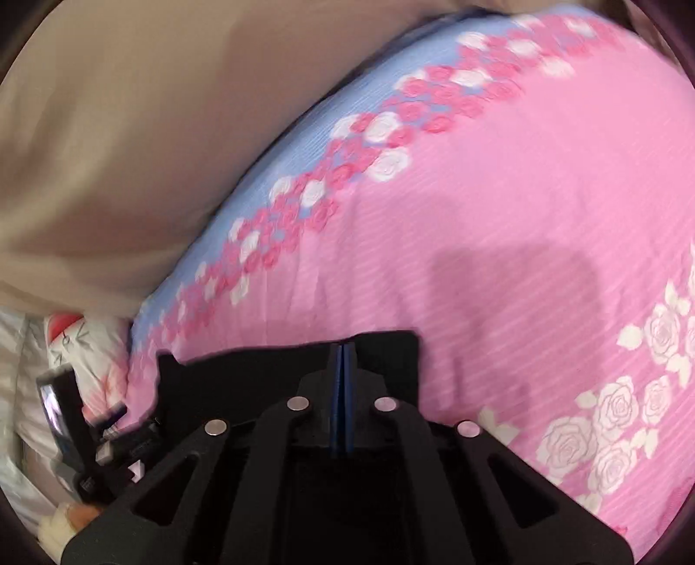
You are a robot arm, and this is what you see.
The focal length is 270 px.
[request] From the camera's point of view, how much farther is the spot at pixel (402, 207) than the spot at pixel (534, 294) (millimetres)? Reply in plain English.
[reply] The difference in camera distance, the spot at pixel (402, 207) minus the spot at pixel (534, 294), is 72 mm.
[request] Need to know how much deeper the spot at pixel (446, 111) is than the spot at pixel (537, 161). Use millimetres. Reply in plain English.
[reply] Along the optical axis, the spot at pixel (446, 111) is offset behind the spot at pixel (537, 161) by 60 mm.
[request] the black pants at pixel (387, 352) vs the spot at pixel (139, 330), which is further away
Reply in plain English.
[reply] Of the black pants at pixel (387, 352) and the spot at pixel (139, 330), the one farther from the camera is the spot at pixel (139, 330).
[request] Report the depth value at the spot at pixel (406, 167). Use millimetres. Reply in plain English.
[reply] The spot at pixel (406, 167) lies at roughly 184 mm from the camera.
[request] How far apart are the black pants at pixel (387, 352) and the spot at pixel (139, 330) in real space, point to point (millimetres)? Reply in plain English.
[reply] The direct distance between the black pants at pixel (387, 352) and the spot at pixel (139, 330) works out to 840 mm.
